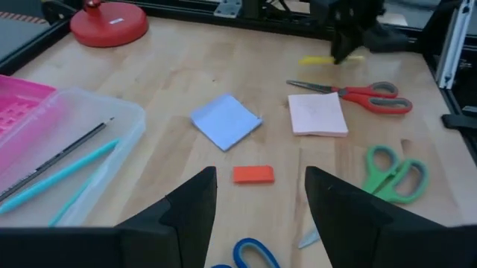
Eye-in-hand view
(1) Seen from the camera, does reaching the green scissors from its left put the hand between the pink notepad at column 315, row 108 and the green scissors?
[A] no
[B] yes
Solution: B
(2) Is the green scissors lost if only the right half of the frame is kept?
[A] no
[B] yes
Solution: A
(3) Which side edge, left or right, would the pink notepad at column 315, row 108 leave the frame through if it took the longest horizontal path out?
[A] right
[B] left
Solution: B
